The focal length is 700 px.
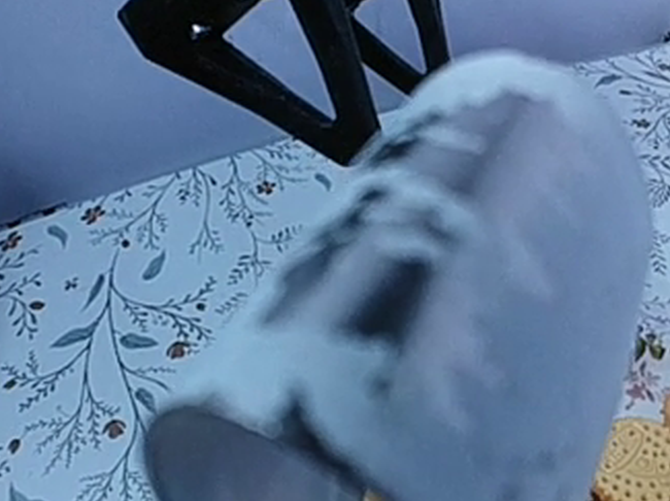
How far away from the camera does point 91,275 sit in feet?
1.386

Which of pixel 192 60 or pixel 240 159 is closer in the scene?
pixel 192 60

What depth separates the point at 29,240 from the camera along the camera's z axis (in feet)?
1.508

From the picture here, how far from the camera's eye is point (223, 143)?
0.581 m

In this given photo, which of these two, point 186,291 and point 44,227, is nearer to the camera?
point 186,291

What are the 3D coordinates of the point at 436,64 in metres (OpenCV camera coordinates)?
(0.043, -0.080, 0.293)

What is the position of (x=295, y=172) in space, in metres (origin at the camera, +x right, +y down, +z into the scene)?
(-0.027, -0.054, 0.480)

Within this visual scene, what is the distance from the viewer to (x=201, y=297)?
0.396 meters

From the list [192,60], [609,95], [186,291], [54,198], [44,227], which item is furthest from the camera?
[54,198]

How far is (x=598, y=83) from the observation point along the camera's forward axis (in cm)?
53.4

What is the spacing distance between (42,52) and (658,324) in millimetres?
456

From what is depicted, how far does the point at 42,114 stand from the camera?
1.680ft

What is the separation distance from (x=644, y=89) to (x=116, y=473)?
0.475 metres

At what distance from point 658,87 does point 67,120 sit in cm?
47.6

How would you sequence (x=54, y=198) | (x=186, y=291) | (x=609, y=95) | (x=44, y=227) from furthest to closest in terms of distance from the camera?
(x=54, y=198), (x=609, y=95), (x=44, y=227), (x=186, y=291)

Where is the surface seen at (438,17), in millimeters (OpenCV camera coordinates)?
(43, -99, 285)

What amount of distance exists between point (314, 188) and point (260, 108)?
0.248m

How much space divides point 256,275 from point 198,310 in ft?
0.131

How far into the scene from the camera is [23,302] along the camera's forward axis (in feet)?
1.348

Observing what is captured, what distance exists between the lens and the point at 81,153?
542mm

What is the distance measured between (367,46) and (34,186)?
14.25 inches

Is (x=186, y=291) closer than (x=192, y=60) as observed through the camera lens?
No

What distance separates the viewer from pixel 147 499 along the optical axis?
300 mm
